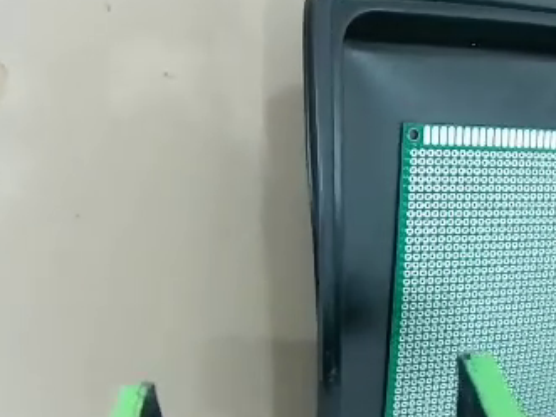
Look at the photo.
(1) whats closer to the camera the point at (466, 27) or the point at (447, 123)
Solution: point at (466, 27)
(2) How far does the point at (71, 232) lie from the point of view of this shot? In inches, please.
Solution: 6.2
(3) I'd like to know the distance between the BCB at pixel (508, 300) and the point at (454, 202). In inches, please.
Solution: 1.5
